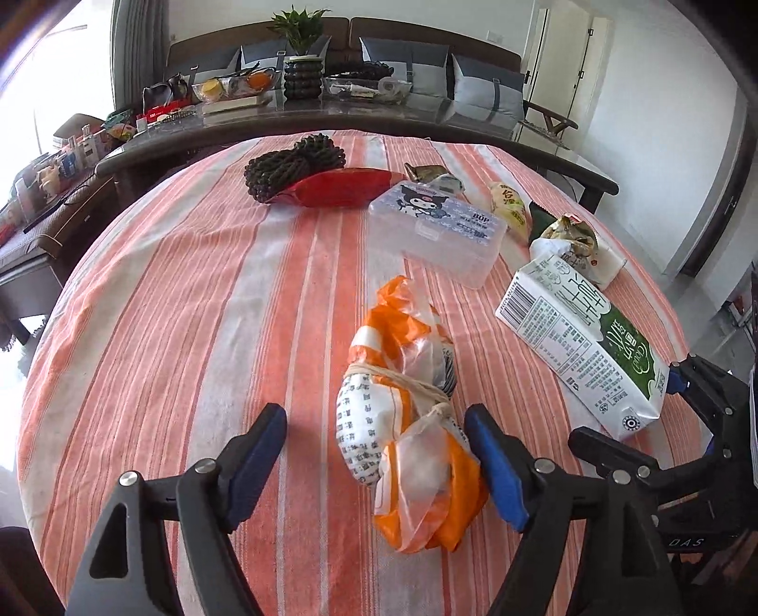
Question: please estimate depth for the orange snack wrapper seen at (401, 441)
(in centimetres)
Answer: 8.3 centimetres

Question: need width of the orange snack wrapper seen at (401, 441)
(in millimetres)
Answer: 41 millimetres

